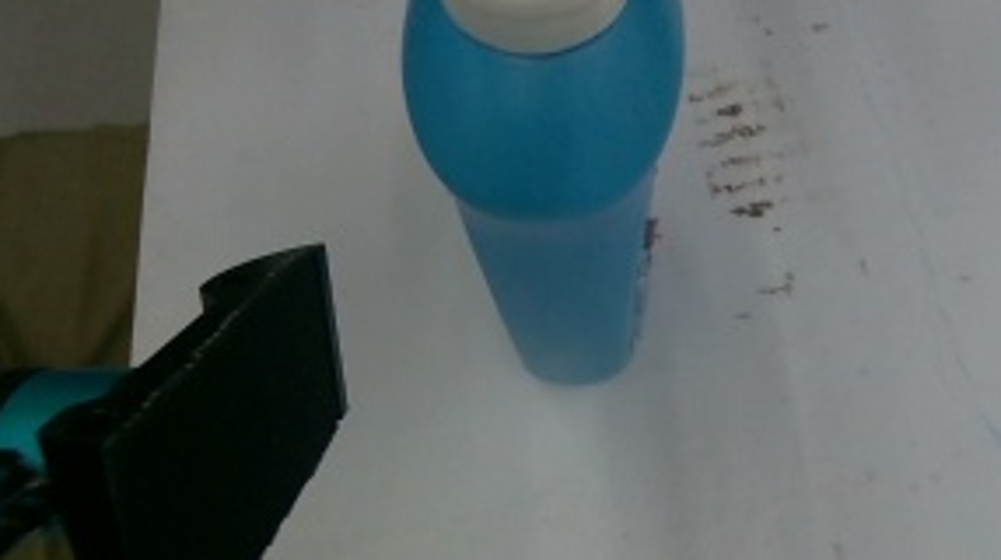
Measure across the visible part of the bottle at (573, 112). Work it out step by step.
Real size ≈ 4.6 cm
Opposite edges: (411, 112), (673, 112)
Size in the image = 673 − 411 = 262 px
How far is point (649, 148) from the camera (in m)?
0.136
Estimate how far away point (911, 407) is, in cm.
27.4
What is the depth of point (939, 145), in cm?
31.5
